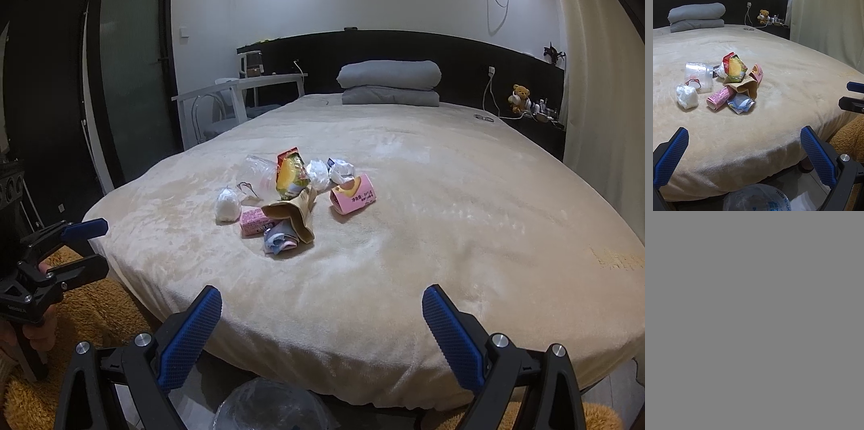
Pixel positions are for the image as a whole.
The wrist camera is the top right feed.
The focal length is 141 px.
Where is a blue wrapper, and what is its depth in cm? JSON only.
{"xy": [741, 104], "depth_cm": 30.9}
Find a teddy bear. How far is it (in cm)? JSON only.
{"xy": [764, 16], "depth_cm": 204.1}
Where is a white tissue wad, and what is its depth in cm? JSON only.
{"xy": [687, 96], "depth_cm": 28.7}
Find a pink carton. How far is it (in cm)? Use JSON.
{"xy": [720, 98], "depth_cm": 30.9}
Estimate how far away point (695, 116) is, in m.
0.28
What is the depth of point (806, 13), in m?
1.67
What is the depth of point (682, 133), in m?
0.10
